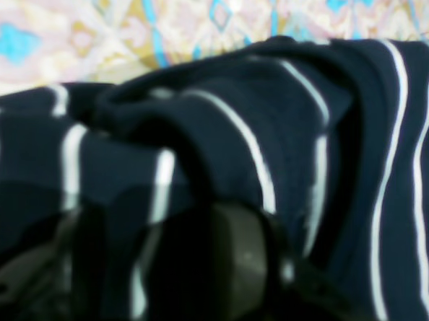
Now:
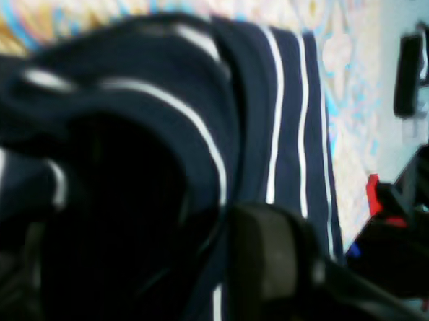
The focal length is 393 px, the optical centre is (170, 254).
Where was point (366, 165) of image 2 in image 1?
out of view
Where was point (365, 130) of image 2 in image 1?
out of view
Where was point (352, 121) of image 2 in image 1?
out of view
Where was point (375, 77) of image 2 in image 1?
out of view
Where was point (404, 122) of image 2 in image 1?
out of view
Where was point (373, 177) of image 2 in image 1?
out of view
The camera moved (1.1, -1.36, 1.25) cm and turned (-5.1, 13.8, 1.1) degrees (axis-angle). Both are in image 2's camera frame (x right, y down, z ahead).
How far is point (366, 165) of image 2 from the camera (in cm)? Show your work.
Same point in image 1: out of view, so can't triangulate
Depth by eye ≈ 35.5 cm
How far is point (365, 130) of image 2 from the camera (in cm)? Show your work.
Same point in image 1: out of view, so can't triangulate
Depth by eye ≈ 34.3 cm
